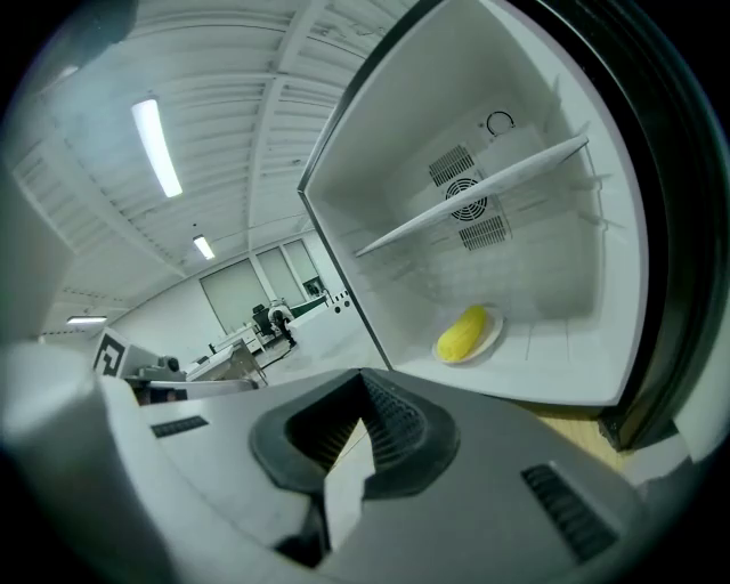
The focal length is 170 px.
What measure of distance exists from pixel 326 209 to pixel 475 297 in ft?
1.239

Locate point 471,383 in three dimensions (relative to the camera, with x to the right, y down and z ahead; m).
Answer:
(0.163, 0.146, 0.219)

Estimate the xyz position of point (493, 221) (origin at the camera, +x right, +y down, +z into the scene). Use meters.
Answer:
(0.240, -0.124, 0.267)

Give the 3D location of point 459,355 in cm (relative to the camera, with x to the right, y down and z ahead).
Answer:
(16.1, 11.5, 26.3)

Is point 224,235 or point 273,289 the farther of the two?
point 273,289

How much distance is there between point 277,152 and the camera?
73.77 inches

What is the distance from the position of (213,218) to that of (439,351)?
3.671 meters

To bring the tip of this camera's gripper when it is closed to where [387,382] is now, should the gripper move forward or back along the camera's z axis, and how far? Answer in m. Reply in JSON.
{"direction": "back", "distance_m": 0.021}

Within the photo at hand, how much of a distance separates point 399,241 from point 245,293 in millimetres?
4798

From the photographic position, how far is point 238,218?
2.783 metres

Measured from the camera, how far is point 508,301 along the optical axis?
0.996ft

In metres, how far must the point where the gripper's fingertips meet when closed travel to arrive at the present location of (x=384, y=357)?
0.275

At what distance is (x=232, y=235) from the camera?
121.93 inches

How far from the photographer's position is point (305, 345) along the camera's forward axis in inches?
97.72

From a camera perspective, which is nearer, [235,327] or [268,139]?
[268,139]

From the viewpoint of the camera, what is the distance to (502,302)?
313mm

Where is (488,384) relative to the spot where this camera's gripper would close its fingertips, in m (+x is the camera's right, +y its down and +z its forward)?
(0.187, 0.088, 0.093)

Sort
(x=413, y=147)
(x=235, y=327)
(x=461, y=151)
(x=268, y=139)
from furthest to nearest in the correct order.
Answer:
1. (x=235, y=327)
2. (x=268, y=139)
3. (x=413, y=147)
4. (x=461, y=151)

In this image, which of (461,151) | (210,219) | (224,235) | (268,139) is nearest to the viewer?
(461,151)

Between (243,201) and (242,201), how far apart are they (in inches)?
0.78

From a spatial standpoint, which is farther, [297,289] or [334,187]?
[297,289]

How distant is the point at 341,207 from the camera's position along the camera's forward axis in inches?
13.16

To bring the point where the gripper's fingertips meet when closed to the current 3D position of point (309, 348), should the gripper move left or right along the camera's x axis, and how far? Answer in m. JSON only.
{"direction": "left", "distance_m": 0.846}

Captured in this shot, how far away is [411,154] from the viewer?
30.3cm

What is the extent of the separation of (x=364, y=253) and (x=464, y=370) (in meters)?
0.281

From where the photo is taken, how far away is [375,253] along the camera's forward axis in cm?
36.5

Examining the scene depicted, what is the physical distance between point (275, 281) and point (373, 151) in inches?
189.04
